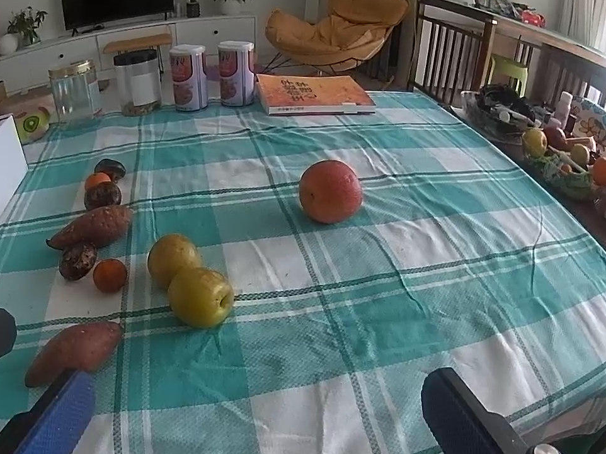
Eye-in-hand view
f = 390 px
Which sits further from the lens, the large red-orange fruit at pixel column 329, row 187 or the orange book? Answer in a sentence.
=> The orange book is farther.
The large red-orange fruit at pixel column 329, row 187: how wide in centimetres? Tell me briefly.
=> Around 6.6 centimetres, I'd say.
